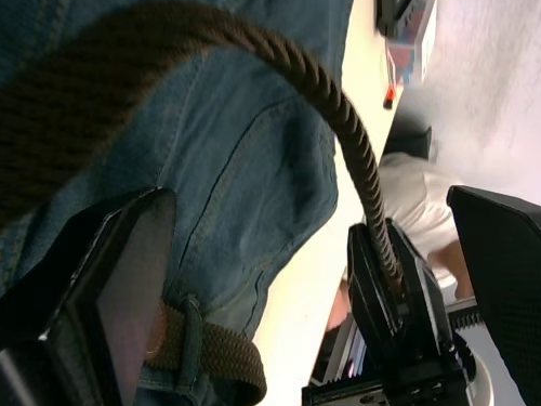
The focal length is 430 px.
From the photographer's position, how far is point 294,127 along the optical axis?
279mm

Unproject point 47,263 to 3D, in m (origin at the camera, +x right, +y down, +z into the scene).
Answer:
(-0.033, 0.009, 0.065)

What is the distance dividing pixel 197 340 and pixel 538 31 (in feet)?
2.37

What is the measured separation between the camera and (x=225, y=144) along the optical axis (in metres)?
0.22

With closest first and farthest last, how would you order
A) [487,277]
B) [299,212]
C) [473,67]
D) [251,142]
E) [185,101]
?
[487,277] < [185,101] < [251,142] < [299,212] < [473,67]

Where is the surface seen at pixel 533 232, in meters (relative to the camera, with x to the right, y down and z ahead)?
(0.044, 0.005, 0.069)

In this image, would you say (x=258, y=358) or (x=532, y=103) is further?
(x=532, y=103)

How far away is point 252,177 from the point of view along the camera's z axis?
26.0 centimetres

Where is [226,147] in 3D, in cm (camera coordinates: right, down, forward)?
(-2.3, -2.9, 22.5)

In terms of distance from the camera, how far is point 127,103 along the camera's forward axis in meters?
0.07

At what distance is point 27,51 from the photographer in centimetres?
10.8

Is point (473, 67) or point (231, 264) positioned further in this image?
point (473, 67)

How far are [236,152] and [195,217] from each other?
43mm

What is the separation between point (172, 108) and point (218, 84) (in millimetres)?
35

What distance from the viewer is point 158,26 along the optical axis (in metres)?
0.06

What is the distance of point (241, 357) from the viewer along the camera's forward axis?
0.827ft

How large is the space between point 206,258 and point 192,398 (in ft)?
0.25

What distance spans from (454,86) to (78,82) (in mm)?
899

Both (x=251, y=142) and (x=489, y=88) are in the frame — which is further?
(x=489, y=88)

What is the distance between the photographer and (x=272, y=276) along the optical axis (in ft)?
1.18

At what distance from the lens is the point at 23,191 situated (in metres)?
0.07

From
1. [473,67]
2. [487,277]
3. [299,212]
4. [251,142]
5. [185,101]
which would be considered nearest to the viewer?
[487,277]

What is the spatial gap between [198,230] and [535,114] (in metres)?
0.83
